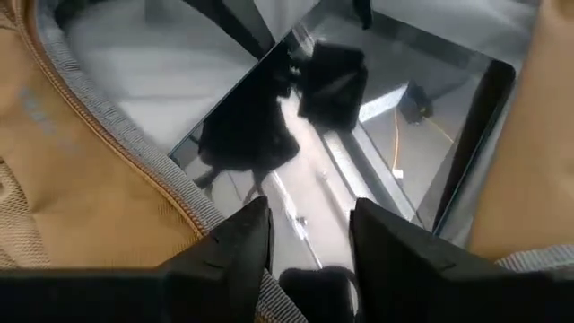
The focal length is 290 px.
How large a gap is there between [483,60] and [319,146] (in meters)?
0.092

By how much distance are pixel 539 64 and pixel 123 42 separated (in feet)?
0.650

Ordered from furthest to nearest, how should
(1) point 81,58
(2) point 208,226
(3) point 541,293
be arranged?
(1) point 81,58
(2) point 208,226
(3) point 541,293

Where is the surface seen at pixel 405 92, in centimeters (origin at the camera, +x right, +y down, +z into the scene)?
(5.5, -3.1, 13.3)

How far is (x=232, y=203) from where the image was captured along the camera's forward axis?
0.119m

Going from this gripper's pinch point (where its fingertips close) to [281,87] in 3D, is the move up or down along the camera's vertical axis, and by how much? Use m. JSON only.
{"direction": "up", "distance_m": 0.053}

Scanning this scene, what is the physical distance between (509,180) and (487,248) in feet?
0.095

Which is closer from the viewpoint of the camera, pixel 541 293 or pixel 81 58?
pixel 541 293

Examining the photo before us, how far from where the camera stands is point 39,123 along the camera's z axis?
121 millimetres

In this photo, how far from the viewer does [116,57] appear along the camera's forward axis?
14.5 centimetres

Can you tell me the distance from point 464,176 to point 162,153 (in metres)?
0.124

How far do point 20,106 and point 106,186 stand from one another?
56 millimetres

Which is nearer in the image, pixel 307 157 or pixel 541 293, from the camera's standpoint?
pixel 541 293

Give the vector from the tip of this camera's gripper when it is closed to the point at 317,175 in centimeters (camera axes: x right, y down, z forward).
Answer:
(0.3, -1.3, 1.1)

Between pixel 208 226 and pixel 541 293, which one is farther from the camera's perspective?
pixel 208 226

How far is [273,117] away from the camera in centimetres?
13.2

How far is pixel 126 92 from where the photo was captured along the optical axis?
138 millimetres

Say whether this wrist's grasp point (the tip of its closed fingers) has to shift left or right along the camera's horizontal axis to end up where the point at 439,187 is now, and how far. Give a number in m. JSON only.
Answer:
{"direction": "right", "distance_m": 0.052}

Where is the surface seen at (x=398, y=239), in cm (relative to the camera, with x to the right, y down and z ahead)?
(2.9, 2.0, 7.3)

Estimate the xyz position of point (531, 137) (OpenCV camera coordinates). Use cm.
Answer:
(10.0, -0.9, 11.6)

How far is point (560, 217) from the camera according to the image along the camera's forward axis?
0.101 m

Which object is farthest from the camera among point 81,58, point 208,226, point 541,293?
point 81,58

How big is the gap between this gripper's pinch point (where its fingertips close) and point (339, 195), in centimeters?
1.5

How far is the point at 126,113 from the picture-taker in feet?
0.438

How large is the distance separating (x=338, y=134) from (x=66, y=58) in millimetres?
130

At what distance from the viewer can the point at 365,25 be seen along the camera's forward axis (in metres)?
0.151

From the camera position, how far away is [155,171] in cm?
11.2
